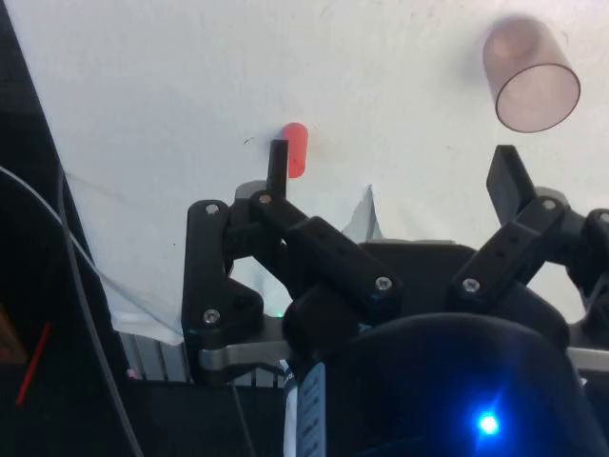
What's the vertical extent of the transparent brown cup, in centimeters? 9.1 centimeters
